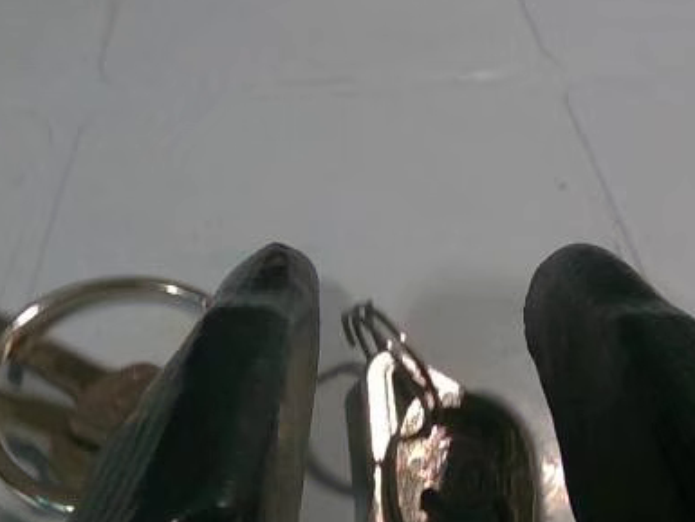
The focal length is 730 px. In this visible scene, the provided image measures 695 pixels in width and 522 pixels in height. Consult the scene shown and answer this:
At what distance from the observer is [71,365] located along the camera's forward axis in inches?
4.39

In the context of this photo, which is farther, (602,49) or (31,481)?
(602,49)

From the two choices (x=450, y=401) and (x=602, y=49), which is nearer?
(x=450, y=401)

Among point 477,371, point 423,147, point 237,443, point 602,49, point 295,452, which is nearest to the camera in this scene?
point 237,443

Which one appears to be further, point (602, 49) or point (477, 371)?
point (602, 49)

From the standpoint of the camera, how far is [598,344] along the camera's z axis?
0.265 ft

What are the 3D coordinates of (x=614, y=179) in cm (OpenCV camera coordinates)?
(5.9, -1.8, 15.6)

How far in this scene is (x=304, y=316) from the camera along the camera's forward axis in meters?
0.099

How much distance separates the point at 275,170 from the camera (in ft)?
0.484

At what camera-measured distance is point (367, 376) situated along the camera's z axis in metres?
0.114

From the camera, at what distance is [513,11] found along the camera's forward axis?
20.3cm

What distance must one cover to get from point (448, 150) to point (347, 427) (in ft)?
0.234

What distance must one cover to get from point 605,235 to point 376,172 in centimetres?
4.8

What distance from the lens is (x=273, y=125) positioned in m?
0.158

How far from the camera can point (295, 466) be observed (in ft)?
0.305

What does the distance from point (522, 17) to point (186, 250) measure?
0.125 metres

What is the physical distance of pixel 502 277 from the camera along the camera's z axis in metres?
0.133

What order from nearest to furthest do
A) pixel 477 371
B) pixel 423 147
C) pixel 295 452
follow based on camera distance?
pixel 295 452
pixel 477 371
pixel 423 147

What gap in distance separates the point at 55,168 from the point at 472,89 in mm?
96

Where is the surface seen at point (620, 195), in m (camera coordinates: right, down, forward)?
(0.058, -0.014, 0.152)

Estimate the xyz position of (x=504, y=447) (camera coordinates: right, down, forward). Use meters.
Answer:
(0.024, 0.028, 0.108)

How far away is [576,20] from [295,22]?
81 millimetres

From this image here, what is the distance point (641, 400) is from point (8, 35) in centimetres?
16.5
